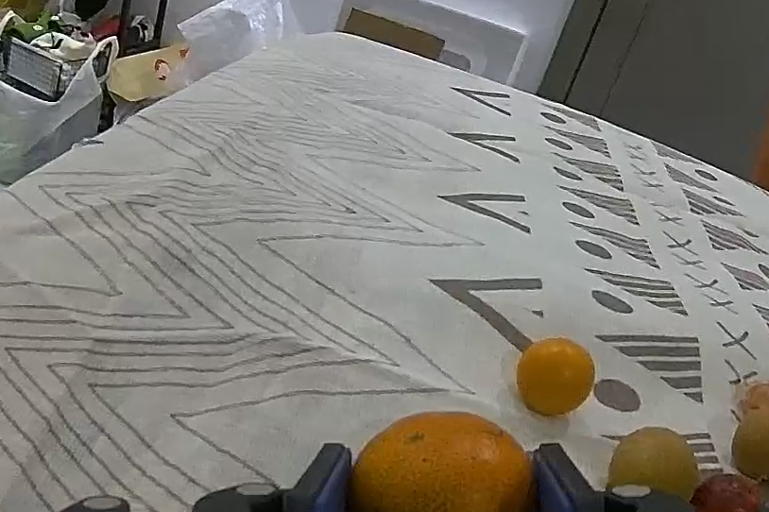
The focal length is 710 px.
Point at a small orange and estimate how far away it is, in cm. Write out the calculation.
Position in the image: (555, 371)
Opposite edges: (555, 337), (555, 416)
Span in pixels = 416 - 337 = 79 px
Physical span ~ 2.5 cm
Depth = focal length * physical span / span in pixels = 710 * 2.5 / 79 = 22.5 cm
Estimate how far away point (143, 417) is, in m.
0.170
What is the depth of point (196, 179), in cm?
26.6
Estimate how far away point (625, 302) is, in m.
0.286
